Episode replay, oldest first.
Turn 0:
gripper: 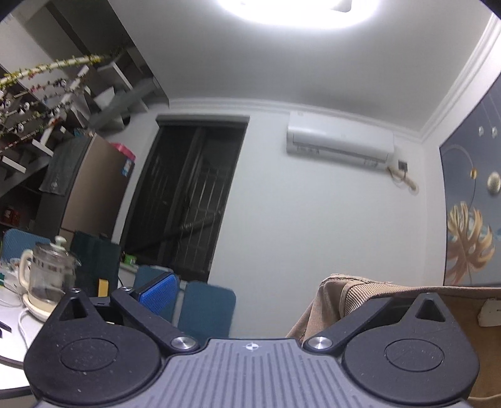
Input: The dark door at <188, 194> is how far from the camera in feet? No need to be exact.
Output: The scene depth at the dark door at <188, 194> is 6 ft.
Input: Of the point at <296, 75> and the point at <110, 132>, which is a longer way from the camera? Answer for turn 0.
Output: Of the point at <296, 75> and the point at <110, 132>, the one farther from the camera is the point at <110, 132>.
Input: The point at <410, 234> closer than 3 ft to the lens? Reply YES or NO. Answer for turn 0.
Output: NO.
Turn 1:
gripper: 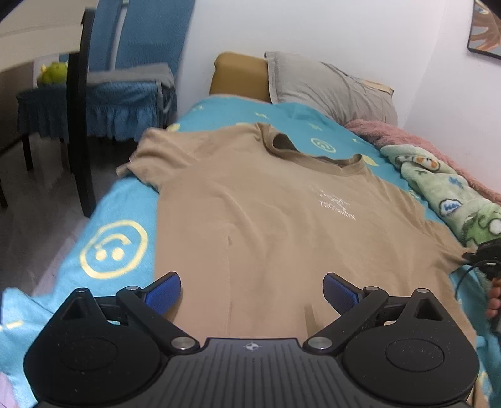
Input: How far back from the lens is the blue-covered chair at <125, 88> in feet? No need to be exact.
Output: The range from the camera to the blue-covered chair at <125, 88> is 2 ft.
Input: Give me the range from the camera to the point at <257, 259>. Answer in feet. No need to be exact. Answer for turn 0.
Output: The distance from the camera to the point at <257, 259> comes out to 5 ft.
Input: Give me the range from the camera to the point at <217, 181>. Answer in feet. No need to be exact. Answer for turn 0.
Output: The point at <217, 181> sits 6 ft from the camera.
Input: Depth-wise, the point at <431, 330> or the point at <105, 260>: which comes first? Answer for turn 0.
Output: Of the point at <431, 330> and the point at <105, 260>, the one in front from the camera's view is the point at <431, 330>.
